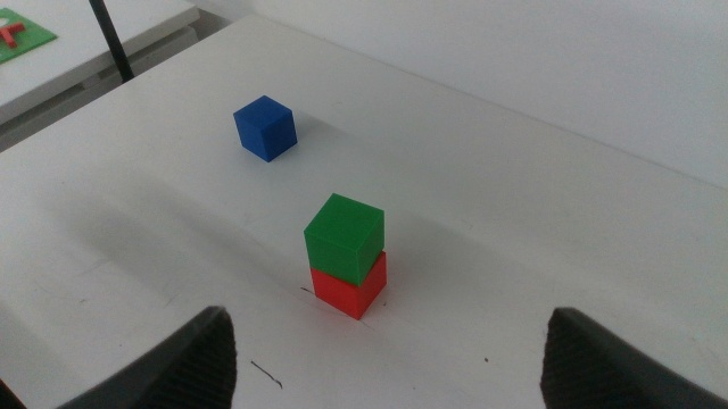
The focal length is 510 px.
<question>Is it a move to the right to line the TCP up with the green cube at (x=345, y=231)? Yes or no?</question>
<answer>No.</answer>
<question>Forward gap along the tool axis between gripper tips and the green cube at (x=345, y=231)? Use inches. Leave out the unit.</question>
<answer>11.2</answer>
